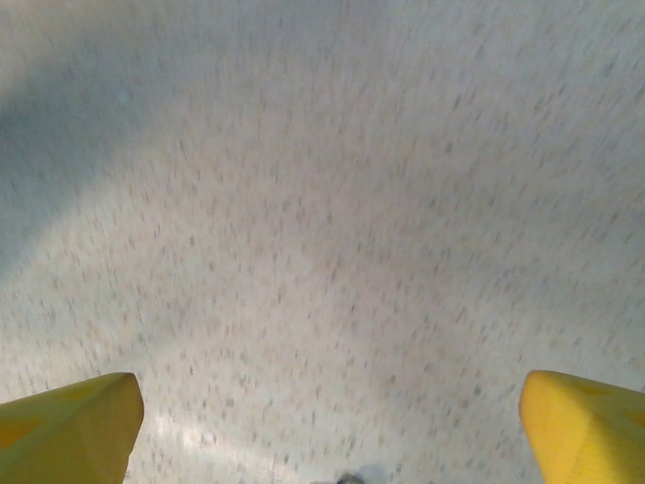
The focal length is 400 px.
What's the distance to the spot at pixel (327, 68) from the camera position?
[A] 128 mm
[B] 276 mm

[B] 276 mm

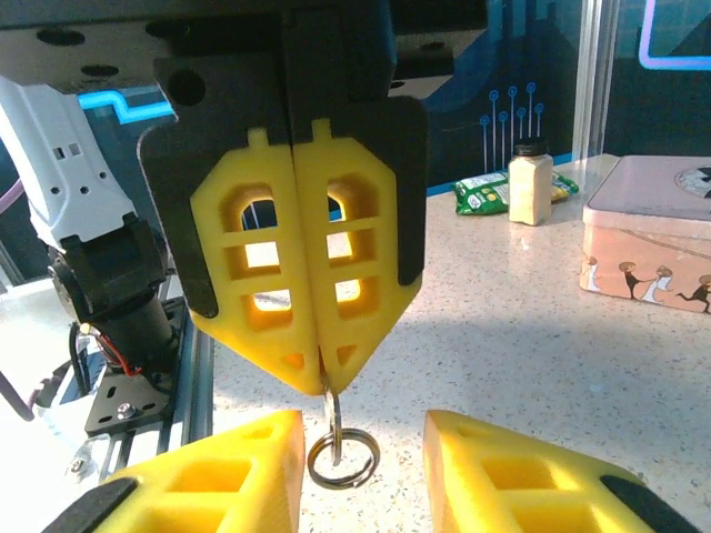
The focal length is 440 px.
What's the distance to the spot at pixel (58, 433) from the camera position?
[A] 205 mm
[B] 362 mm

[B] 362 mm

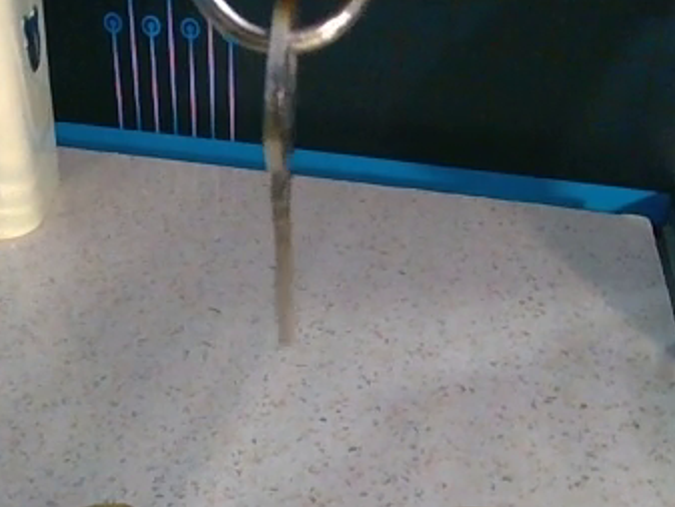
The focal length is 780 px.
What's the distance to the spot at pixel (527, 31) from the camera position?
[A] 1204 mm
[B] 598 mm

[B] 598 mm

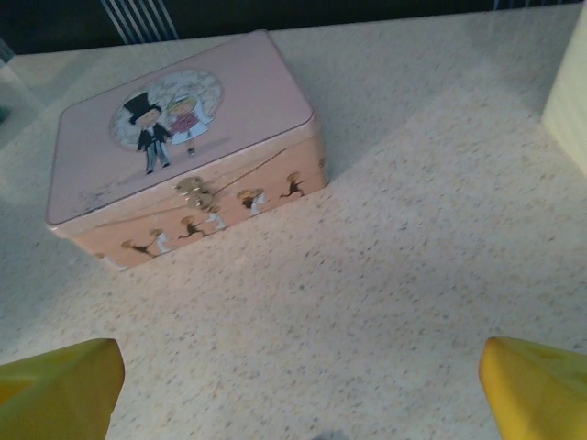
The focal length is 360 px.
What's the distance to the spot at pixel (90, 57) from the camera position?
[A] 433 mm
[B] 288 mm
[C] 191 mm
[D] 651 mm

[D] 651 mm

